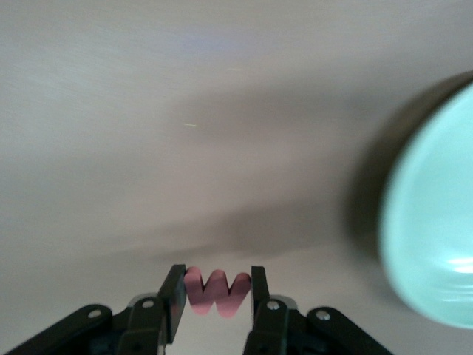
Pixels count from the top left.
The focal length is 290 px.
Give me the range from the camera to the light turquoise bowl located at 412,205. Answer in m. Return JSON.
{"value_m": 0.203}
